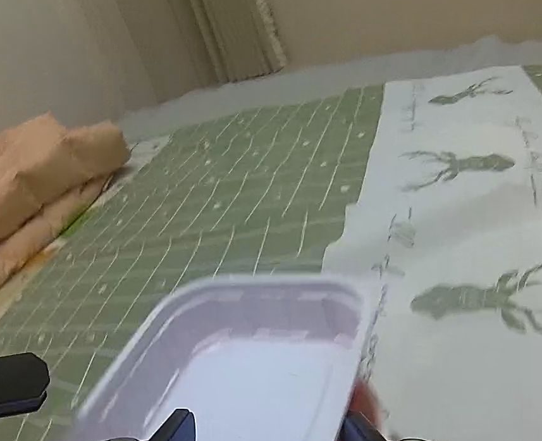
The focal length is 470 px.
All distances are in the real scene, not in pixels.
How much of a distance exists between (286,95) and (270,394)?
1.042m

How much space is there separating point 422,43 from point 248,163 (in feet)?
5.039

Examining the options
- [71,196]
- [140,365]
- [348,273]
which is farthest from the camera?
[71,196]

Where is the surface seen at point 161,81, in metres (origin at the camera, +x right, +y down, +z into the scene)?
(-0.483, -0.638, 2.040)

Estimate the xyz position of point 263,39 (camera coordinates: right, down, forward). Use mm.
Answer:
(-33, -882, 2176)

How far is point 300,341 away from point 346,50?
2.128m

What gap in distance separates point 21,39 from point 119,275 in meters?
1.253

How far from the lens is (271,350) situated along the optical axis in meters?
0.214

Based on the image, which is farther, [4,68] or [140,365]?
[4,68]

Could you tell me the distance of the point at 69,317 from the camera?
57.3cm

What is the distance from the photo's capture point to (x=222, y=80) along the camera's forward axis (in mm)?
2321

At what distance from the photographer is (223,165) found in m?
0.858

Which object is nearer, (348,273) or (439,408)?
(439,408)

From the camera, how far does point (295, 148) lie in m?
0.818

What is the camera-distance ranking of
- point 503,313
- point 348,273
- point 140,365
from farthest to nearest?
point 348,273 > point 503,313 > point 140,365

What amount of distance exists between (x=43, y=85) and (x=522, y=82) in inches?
57.42

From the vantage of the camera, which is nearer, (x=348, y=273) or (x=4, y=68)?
(x=348, y=273)

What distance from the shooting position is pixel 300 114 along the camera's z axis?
98.3cm

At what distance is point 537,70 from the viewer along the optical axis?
0.814 meters

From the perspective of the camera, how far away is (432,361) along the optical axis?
1.117 feet

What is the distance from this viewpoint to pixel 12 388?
0.151 meters

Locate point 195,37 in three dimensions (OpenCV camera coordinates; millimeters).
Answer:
(-367, -933, 2244)

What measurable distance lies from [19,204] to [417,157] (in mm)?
697
